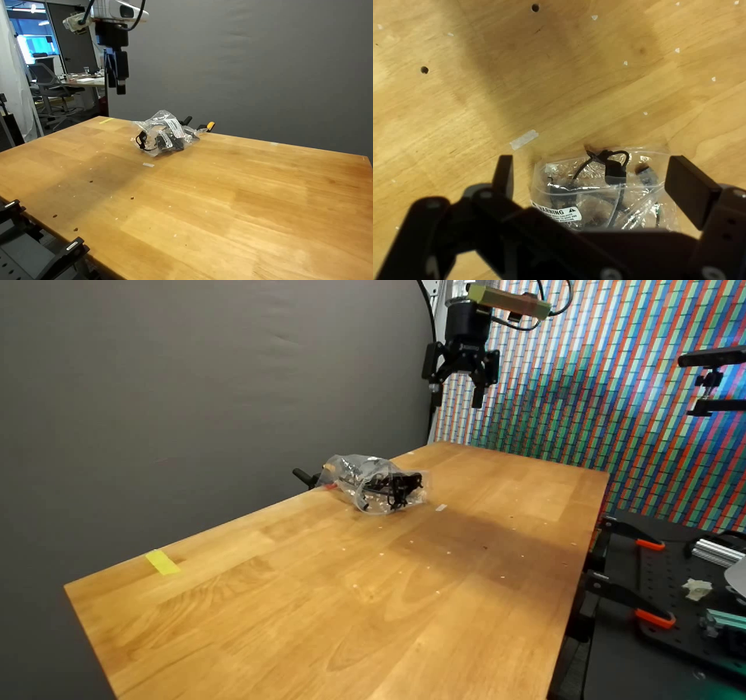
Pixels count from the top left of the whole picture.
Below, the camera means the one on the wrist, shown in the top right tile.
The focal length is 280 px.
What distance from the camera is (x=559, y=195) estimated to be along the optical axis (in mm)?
401

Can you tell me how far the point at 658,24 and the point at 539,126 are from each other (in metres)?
0.200

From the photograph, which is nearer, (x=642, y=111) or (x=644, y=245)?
(x=644, y=245)

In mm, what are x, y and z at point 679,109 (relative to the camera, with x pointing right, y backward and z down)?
(165, -405, -43)

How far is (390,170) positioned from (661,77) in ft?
1.256

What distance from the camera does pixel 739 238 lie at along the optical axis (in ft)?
0.287

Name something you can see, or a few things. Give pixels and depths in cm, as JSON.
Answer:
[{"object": "bag", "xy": [559, 163], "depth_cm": 40.0}, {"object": "small white tape strip", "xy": [524, 139], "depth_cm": 38.5}]

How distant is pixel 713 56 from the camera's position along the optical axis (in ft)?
1.287

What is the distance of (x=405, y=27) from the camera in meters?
0.331

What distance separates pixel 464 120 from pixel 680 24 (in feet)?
0.998

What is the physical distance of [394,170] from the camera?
37.0 centimetres

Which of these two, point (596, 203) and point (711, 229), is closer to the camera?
point (711, 229)

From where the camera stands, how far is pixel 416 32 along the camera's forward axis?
0.334 metres

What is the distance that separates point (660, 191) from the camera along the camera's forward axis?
430mm

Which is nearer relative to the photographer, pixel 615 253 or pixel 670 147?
pixel 615 253

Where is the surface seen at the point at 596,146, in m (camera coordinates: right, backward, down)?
(0.051, -0.403, 0.010)

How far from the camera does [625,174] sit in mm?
406

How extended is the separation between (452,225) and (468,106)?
0.919ft
